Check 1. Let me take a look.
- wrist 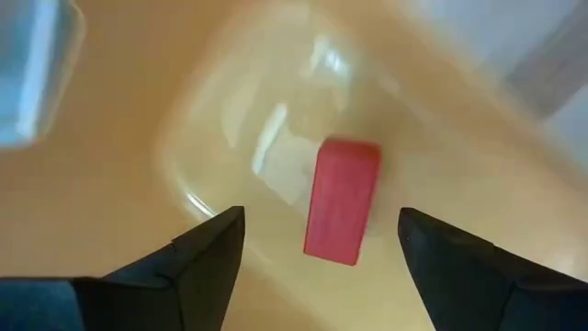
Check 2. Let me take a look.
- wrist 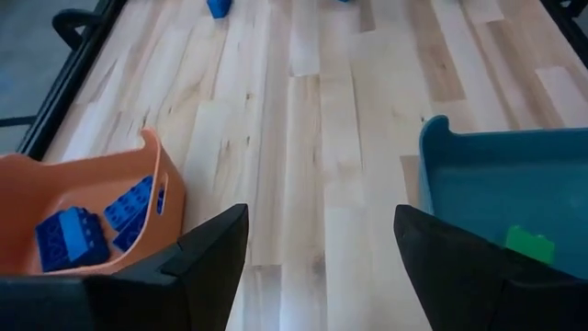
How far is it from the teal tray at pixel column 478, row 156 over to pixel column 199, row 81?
around 0.389 m

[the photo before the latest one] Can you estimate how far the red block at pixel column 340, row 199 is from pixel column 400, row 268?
around 0.086 m

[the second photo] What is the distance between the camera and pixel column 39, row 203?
around 0.358 m

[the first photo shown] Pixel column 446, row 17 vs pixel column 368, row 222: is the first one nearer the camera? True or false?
true

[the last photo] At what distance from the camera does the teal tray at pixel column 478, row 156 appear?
around 0.299 m

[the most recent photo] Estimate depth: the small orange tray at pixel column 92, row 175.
around 0.361 m

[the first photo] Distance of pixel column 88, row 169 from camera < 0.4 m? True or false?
true

